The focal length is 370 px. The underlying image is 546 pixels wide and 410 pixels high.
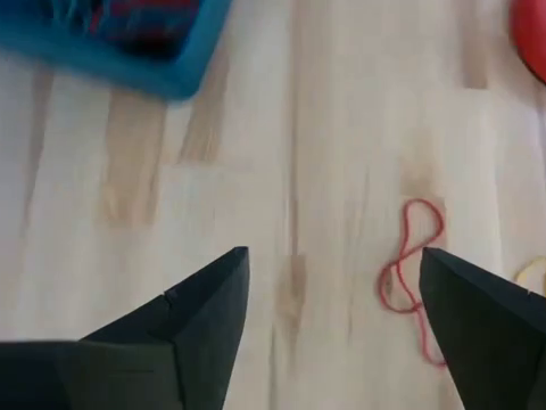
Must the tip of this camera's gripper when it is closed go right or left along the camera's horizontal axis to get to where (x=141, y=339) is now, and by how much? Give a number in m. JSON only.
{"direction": "left", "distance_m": 0.041}

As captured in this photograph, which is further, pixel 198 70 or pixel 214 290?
pixel 198 70

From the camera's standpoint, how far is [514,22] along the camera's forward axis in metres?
0.309

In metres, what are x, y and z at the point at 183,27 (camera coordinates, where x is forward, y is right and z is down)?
(0.297, -0.070, -0.139)

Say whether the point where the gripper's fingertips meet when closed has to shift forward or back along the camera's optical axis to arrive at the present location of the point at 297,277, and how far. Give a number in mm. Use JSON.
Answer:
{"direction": "forward", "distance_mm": 160}

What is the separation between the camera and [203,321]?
0.069m

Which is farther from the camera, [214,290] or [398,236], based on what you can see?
[398,236]

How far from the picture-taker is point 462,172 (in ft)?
0.934

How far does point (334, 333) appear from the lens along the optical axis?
260mm

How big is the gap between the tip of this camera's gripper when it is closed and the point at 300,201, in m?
0.173

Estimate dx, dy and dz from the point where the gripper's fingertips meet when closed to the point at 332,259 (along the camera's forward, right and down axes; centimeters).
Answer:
(16.3, 2.4, 2.2)

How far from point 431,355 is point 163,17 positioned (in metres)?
0.329

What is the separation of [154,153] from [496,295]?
25.8 centimetres

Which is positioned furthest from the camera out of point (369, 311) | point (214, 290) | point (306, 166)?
point (306, 166)

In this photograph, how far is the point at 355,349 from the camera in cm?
25.8

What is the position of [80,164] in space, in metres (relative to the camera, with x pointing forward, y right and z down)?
(0.283, -0.140, -0.029)

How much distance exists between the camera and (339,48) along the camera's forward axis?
0.305 m

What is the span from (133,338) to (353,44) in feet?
0.999

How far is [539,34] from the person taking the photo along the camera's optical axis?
0.288 m

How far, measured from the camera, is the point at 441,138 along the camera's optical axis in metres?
0.290

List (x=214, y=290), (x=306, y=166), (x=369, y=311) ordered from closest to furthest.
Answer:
(x=214, y=290)
(x=369, y=311)
(x=306, y=166)

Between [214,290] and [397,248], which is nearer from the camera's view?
[214,290]

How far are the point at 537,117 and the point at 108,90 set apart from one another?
1.154 ft

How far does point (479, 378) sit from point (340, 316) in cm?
19.4

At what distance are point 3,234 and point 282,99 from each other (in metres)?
0.221

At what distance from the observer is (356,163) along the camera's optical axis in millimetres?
285

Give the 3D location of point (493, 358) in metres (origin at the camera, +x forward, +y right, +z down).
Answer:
(0.069, 0.044, 0.030)
